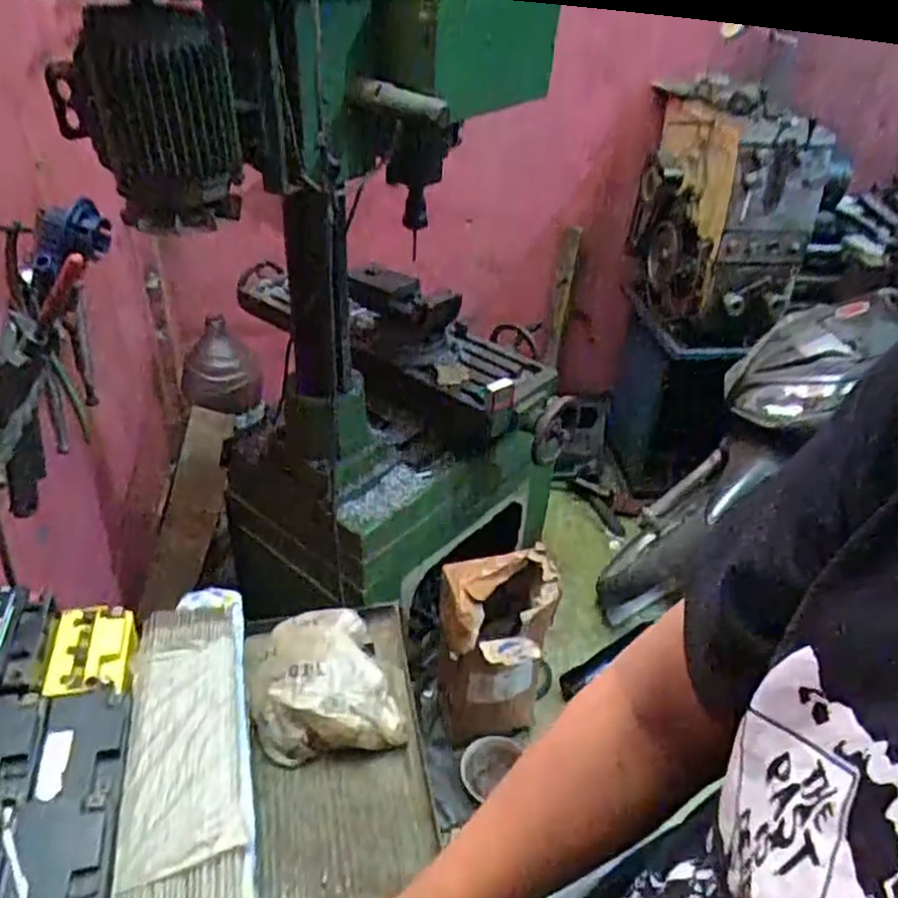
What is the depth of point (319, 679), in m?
0.76
